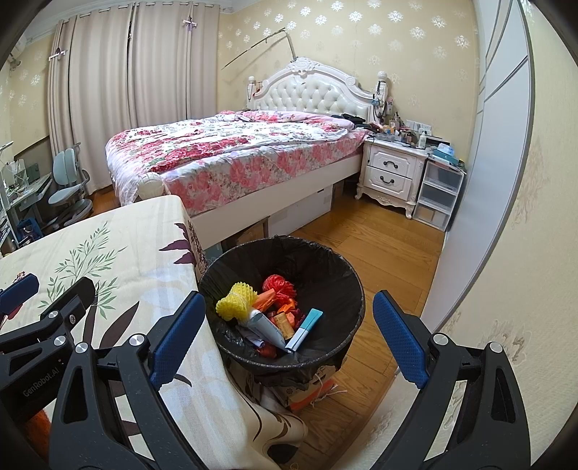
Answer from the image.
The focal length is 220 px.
Pixel (231,87) and pixel (414,104): distance, in cm? A rough figure will do. roughly 265 centimetres
Depth of the bin near (336,260) from the viewer, in cm? A rough figure will do. That's 41 centimetres.
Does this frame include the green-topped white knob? no
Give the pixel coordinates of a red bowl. I don't see a red bowl.
